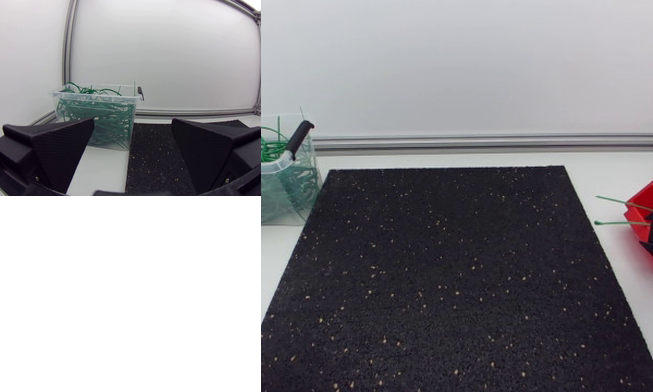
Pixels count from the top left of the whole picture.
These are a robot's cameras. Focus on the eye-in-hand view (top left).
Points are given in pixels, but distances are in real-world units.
> Could you work out the distance between pixel [209, 81] and pixel [90, 172]?
The distance is about 69.6 cm.
> camera to the bin near [96, 112] distance pls
31.8 cm from the camera.
> Find the distance between pixel [100, 86] and the camera.
The camera is 46.5 cm from pixel [100, 86].
> What distance separates pixel [90, 172] from the camera?
It's about 25.3 cm away.
> From the camera, how far is pixel [173, 31]?
Around 54.3 cm.
> What's farther from the viewpoint: pixel [67, 131] or pixel [209, 81]?
Looks like pixel [209, 81].
> How far is pixel [217, 7] from me, looking through this camera?
It's roughly 46.9 cm from the lens.
